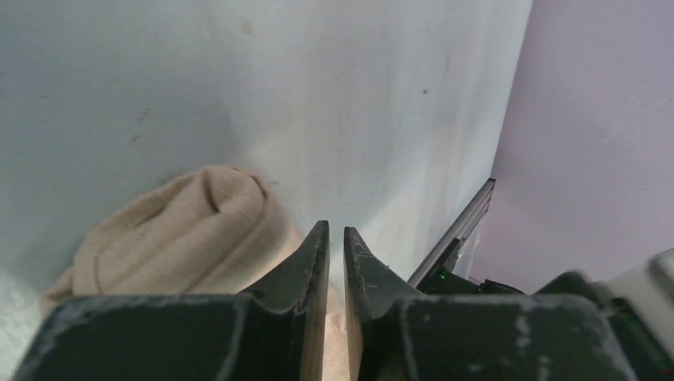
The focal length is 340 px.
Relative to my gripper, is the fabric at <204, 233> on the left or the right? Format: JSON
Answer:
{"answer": "left"}
